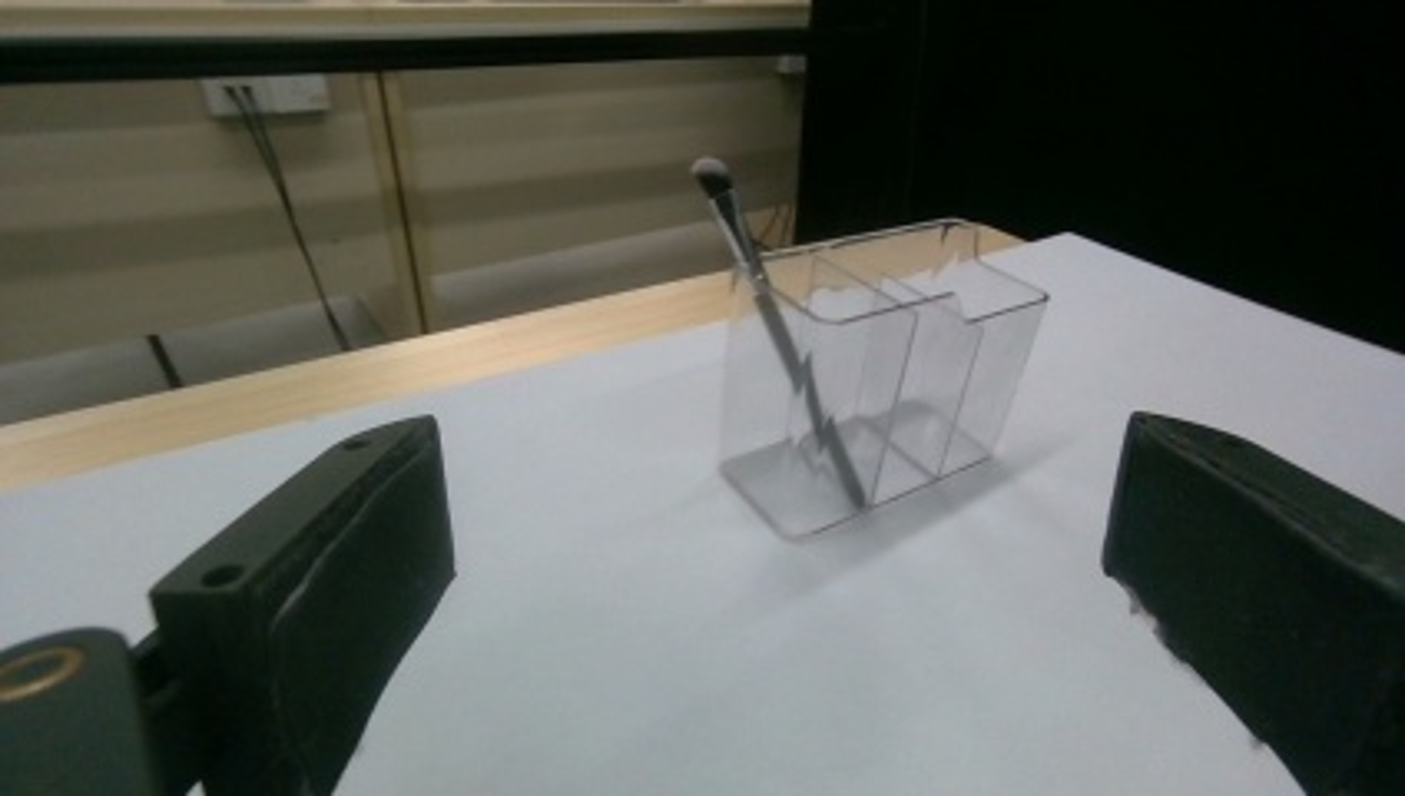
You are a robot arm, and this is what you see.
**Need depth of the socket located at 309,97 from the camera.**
Maybe 45.6 inches.

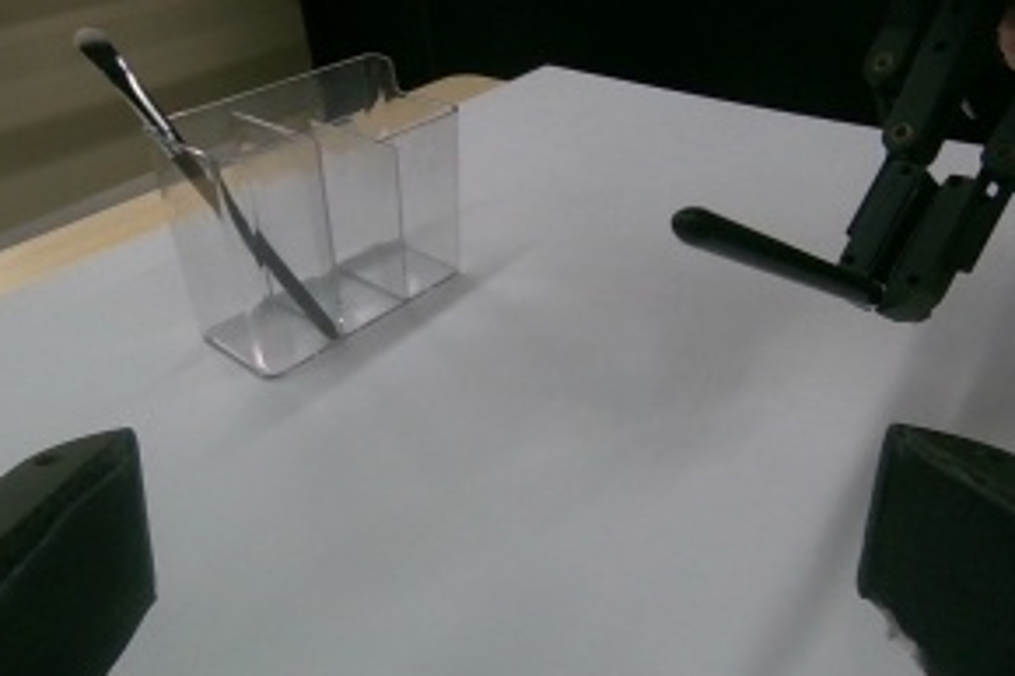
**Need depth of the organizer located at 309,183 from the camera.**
Maybe 11.8 inches.

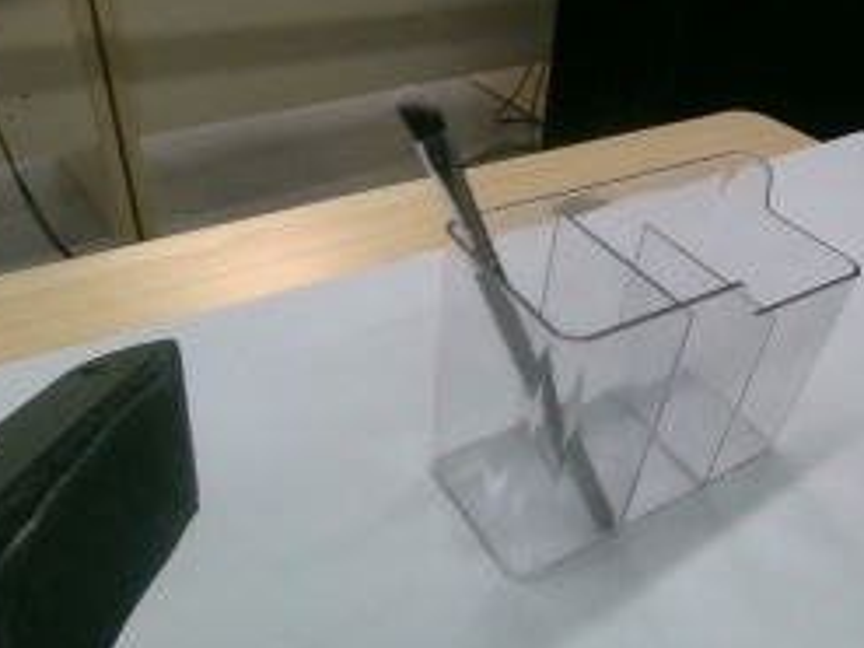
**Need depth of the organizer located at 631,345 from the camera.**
Maybe 7.5 inches.

